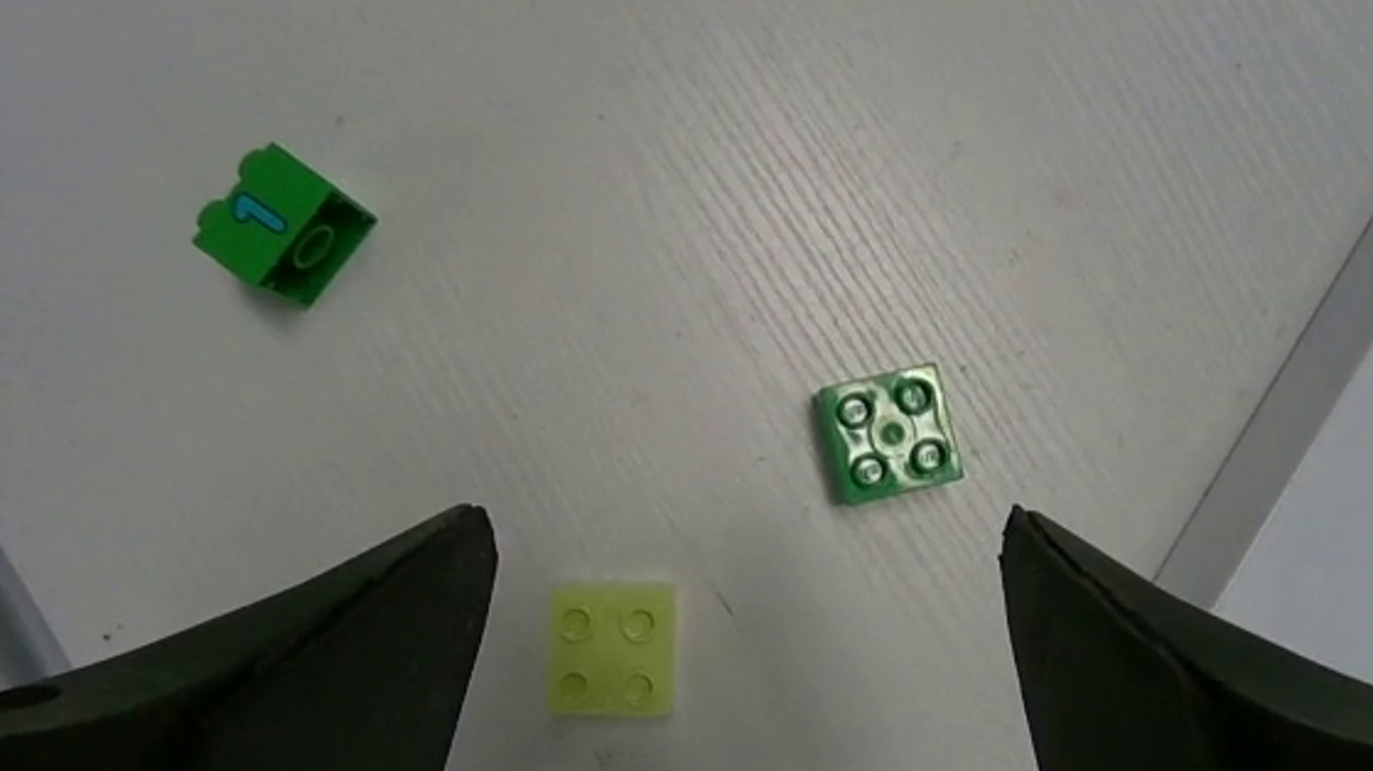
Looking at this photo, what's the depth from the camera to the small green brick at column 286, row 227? I'd estimate 23.3 cm.
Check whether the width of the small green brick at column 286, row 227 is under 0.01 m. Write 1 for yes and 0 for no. 0
